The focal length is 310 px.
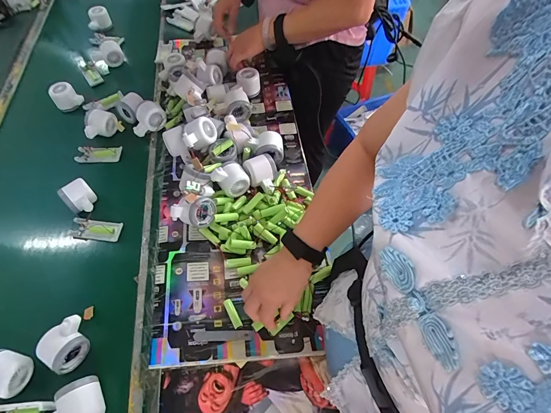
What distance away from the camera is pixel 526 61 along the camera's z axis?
199mm

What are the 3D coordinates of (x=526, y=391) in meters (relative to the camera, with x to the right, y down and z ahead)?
(0.117, 0.087, 0.160)

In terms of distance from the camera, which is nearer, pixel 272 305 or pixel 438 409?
pixel 438 409

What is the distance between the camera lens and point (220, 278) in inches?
21.84

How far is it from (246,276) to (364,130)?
0.308 meters

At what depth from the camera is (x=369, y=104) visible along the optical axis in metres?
1.528

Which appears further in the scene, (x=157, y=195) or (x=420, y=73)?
(x=157, y=195)

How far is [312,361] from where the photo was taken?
19.38 inches

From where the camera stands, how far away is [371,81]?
1579 mm

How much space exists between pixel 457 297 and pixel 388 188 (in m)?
0.088

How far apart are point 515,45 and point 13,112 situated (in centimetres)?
98.5

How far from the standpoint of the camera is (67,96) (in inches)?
28.76

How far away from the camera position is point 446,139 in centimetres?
22.8

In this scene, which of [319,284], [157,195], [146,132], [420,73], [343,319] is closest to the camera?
[420,73]

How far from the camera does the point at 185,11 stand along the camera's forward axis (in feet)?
3.105

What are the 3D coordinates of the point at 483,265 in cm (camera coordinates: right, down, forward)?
(12.0, 3.4, 19.6)

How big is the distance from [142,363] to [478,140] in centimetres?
51.5

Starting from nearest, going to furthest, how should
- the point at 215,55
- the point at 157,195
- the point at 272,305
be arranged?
the point at 272,305, the point at 157,195, the point at 215,55

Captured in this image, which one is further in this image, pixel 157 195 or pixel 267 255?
pixel 157 195

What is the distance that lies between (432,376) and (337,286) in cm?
24.8

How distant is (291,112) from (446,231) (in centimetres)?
61.9

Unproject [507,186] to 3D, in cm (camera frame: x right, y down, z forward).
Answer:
(12.6, -1.1, 18.5)

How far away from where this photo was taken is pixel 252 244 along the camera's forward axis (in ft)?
1.841
